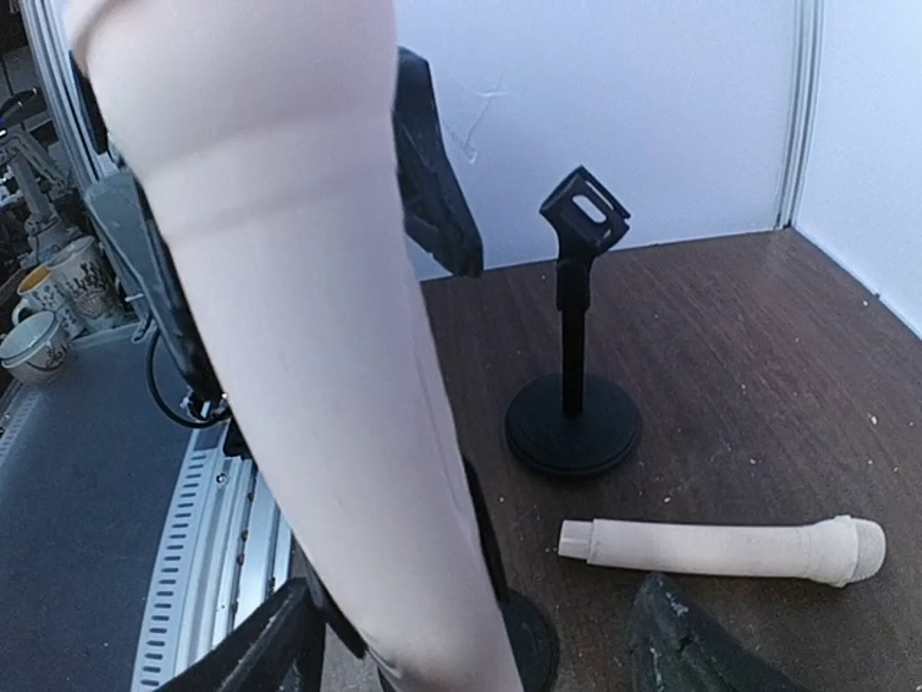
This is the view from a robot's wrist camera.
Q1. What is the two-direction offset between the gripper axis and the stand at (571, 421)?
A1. It's 8.0 centimeters right and 12.5 centimeters down in the gripper's frame.

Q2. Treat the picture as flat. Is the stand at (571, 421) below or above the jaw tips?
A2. The stand at (571, 421) appears above the jaw tips in the picture.

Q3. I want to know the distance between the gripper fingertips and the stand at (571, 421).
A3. Something like 30.4 centimeters.

